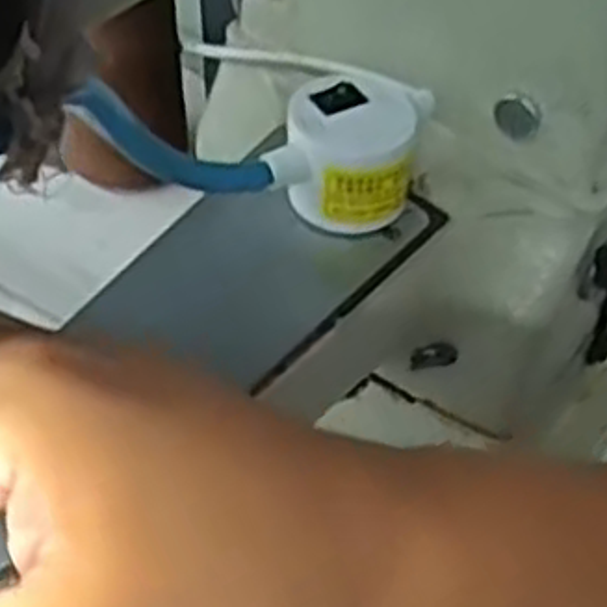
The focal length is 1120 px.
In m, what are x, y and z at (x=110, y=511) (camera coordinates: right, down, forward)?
(-0.035, 0.038, 0.209)

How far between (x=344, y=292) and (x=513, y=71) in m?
0.085

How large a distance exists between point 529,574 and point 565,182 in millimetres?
151

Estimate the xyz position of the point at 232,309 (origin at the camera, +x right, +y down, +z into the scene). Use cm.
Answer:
(-1.9, 0.2, 31.6)

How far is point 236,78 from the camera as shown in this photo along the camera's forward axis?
401mm

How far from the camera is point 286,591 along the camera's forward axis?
0.213m

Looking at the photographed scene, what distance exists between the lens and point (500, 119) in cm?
34.8

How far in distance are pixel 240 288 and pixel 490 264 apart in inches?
3.24

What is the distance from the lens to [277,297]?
320 mm

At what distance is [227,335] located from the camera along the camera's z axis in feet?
1.018

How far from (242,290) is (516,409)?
0.134 metres

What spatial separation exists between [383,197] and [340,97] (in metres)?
0.031

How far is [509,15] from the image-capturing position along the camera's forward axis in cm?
33.3

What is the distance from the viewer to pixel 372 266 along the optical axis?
329mm

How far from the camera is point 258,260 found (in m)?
0.328

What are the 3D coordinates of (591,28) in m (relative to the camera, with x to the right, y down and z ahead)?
(0.080, -0.076, 0.314)

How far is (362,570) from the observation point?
217mm

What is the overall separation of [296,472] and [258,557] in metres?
0.019
